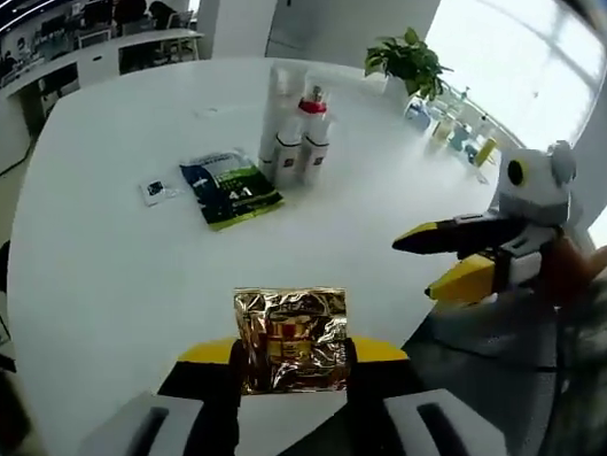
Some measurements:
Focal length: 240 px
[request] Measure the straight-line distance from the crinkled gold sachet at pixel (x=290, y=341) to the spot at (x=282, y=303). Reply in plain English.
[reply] The spot at (x=282, y=303) lies at a distance from the crinkled gold sachet at pixel (x=290, y=341) of about 0.8in.
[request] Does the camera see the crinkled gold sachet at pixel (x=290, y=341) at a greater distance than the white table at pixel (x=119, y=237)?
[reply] no
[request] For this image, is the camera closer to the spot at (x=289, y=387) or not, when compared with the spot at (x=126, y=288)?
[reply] yes
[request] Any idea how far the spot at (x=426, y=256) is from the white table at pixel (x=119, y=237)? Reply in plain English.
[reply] From the spot at (x=426, y=256) to the white table at pixel (x=119, y=237) it is 17.9in.
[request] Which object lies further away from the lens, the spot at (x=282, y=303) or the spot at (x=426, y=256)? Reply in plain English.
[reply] Of the spot at (x=282, y=303) and the spot at (x=426, y=256), the more distant from the viewpoint is the spot at (x=426, y=256).
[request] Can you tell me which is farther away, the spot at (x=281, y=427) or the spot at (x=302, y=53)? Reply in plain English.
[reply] Of the spot at (x=281, y=427) and the spot at (x=302, y=53), the camera is farther from the spot at (x=302, y=53).
